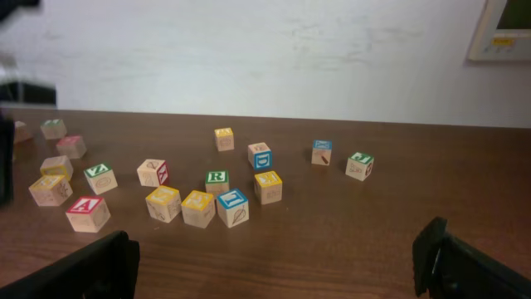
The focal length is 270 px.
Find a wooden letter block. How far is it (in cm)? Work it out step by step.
Location: (197, 203)
Edge pixels: (181, 205), (215, 213)
Size in the image = √((215 - 181)² + (213 - 205)²) = 35 px
Physical size ≈ 4.4 cm
Depth = focal length × physical size / size in the image = 270 × 4.4 / 35 = 33.9 cm
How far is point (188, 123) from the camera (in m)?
0.620
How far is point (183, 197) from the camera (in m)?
0.388
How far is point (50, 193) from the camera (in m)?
0.361
